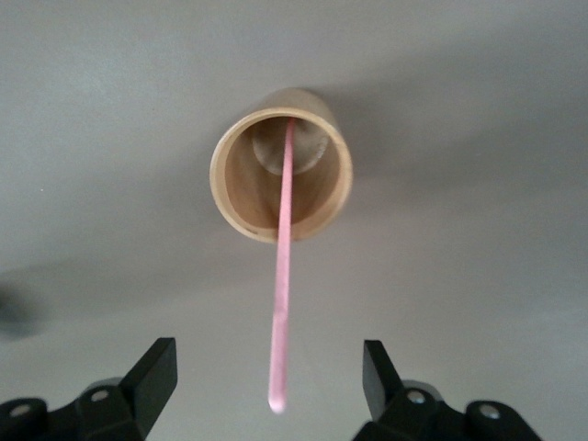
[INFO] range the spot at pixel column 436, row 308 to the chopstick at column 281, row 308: 10.5 inches.
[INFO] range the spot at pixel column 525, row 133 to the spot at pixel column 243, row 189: 9.9 inches.
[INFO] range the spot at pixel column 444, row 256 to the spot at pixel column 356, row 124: 6.5 inches.
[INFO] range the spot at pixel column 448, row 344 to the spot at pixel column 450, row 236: 5.7 inches.
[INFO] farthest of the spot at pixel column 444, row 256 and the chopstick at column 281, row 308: The spot at pixel column 444, row 256.
